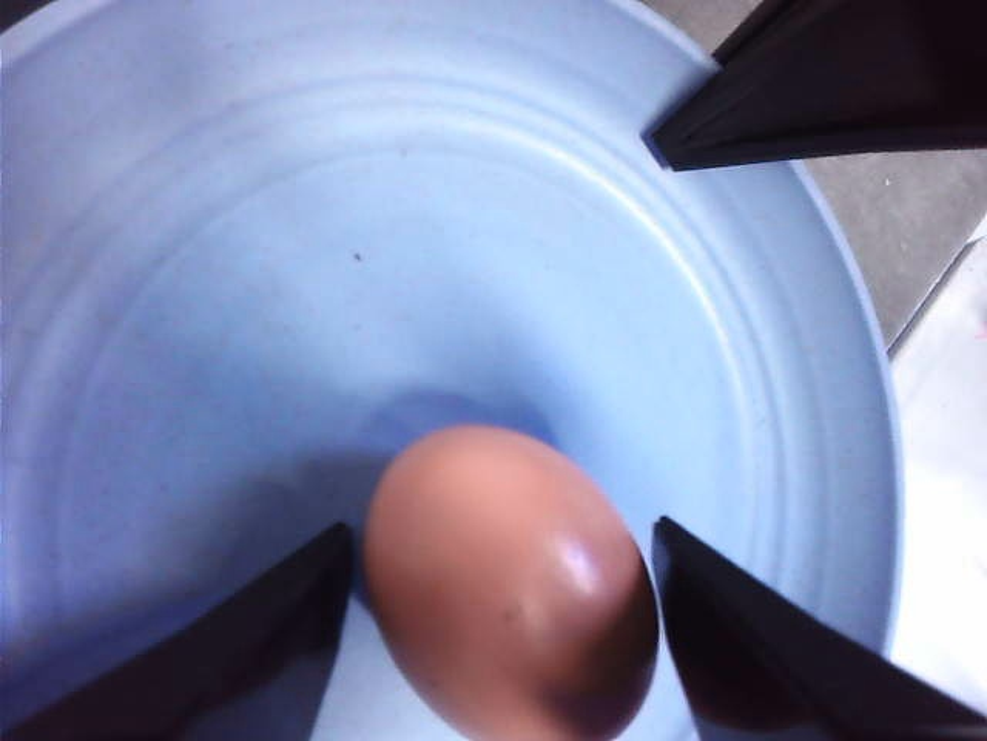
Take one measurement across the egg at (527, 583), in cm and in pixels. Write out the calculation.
Real size ≈ 4.7 cm
Edges: (366, 583), (650, 583)
Size in pixels = 650 - 366 = 284 px
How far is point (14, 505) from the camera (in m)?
0.112
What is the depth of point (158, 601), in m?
0.123
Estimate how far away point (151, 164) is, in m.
0.123
